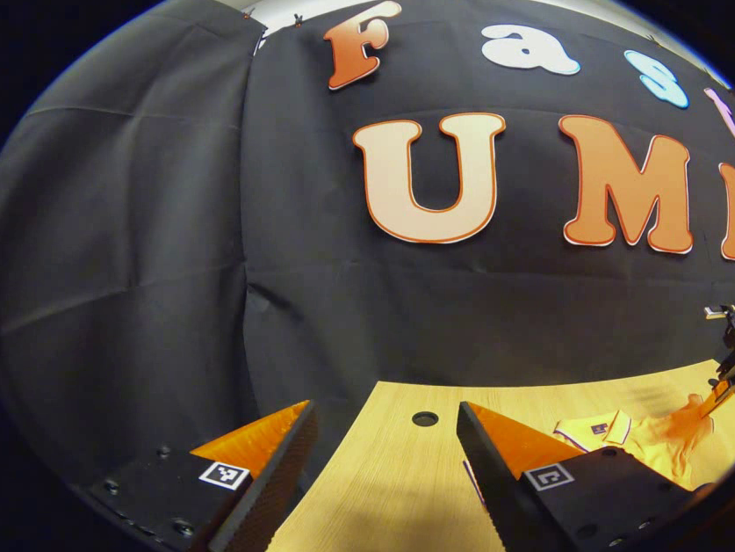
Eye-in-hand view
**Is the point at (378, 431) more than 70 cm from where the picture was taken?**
No

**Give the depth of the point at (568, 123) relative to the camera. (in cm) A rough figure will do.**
It's roughly 38 cm from the lens.

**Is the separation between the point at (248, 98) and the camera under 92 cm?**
Yes

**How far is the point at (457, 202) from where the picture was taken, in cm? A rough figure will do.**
About 54 cm from the camera.

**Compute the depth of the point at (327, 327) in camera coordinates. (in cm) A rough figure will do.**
Estimated at 67 cm.

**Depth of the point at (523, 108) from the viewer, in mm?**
420 mm from the camera.

